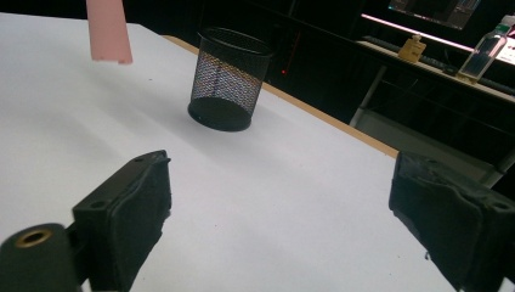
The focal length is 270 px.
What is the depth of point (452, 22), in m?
1.295
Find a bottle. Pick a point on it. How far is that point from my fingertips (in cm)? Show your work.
Where the fingertips would meet: at (277, 161), depth ≈ 11.2 cm
Bottle: at (491, 45), depth ≈ 101.2 cm
Ahead = object depth - fingertip depth = 101.2 - 11.2 = 90.0 cm
Right of the fingertips ≈ 89.4 cm
Down from the fingertips ≈ -39.2 cm
Distance = √(ahead² + right² + down²) = √(90.0² + 89.4² + (-39.2)²) = 132.8 cm
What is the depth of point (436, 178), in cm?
7.6
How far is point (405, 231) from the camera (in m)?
0.256
